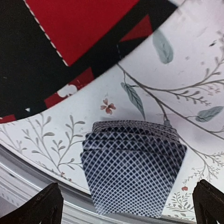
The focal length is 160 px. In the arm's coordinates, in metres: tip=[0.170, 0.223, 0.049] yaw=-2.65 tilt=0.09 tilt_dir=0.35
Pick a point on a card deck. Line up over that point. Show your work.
Card deck: pixel (132, 168)
Spot straight below the gripper: (129, 181)
Offset right in the picture ≈ 0.002 m
Offset up in the picture ≈ 0.012 m
Picture right, in the arm's axes = (cos(yaw), sin(yaw)) = (cos(-2.65), sin(-2.65)) = (-0.882, -0.472)
Picture up, in the arm's axes = (-sin(yaw), cos(yaw)) = (0.472, -0.882)
Move = offset right × picture right + offset up × picture up = 0.002 × (-0.882, -0.472) + 0.012 × (0.472, -0.882) = (0.004, -0.012) m
Goal = tip + move = (0.170, 0.223) + (0.004, -0.012) = (0.174, 0.211) m
Length of the move = √(0.004² + (-0.012)²) = 0.013 m
Lined up before the move (within 0.02 m)? 0.013 < 0.02, so yes
